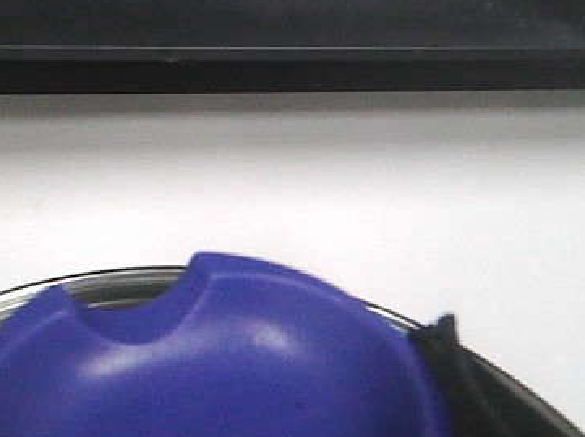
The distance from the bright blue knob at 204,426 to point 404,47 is 33.1 centimeters.
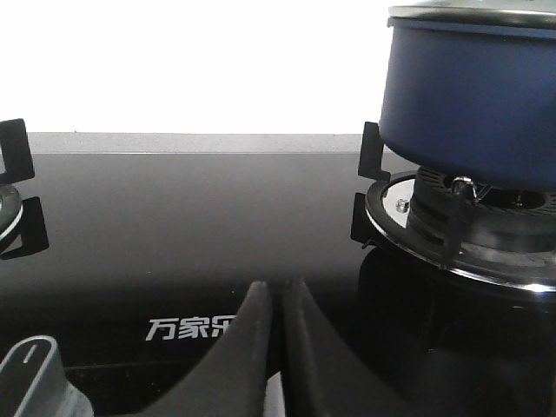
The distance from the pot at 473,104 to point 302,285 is 18.1 centimeters.
